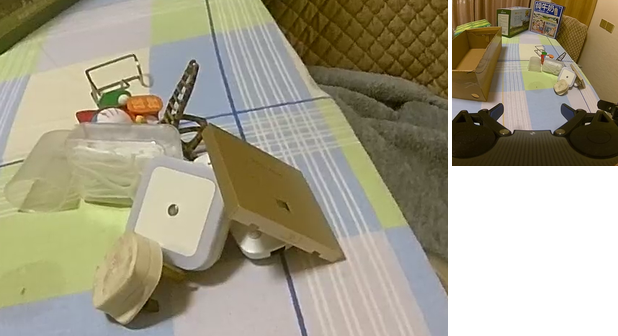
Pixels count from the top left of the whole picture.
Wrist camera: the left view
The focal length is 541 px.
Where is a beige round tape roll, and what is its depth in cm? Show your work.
Location: (128, 277)
Edge pixels: (104, 313), (151, 240)
Size in pixels = √((151 - 104)² + (313 - 240)²) = 87 px
Actual size ≈ 5.2 cm
Depth = focal length × actual size / size in pixels = 541 × 5.2 / 87 = 32.3 cm
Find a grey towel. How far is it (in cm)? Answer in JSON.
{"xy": [423, 162], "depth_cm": 77.0}
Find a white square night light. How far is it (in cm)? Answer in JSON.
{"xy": [176, 214], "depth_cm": 33.7}
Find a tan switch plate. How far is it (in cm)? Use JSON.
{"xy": [269, 191], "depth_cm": 33.7}
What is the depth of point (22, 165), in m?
0.47
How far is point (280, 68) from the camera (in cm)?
52.7
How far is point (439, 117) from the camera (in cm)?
79.6
